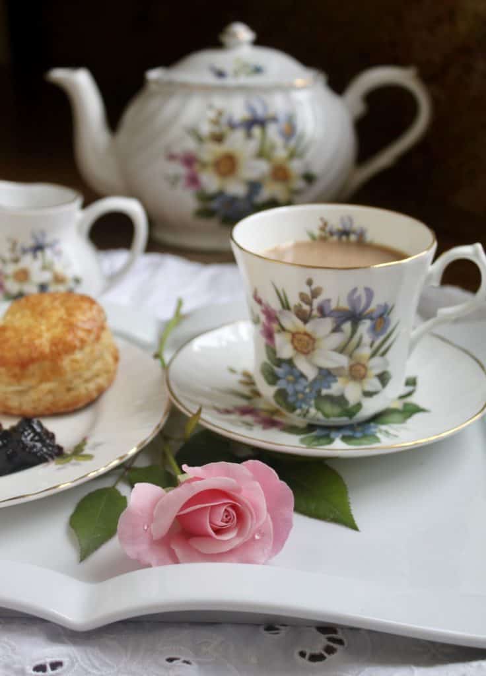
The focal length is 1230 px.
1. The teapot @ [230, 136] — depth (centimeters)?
73.9
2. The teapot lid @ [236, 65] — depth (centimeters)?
74.5
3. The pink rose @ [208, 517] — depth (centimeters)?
43.0
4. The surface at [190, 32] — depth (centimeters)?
97.0
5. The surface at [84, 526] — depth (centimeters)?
45.0
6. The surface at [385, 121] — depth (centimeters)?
87.5
